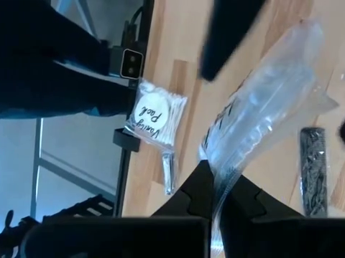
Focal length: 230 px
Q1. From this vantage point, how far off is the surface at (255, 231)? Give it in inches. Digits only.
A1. 2.1

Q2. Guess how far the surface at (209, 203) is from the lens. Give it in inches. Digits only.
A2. 2.6

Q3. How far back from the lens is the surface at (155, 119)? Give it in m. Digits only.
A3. 0.362

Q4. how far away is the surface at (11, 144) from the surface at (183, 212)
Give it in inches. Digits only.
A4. 101.2

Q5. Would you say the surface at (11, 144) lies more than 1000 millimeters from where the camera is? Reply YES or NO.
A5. YES.

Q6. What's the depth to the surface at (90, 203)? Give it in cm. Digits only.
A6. 69.0

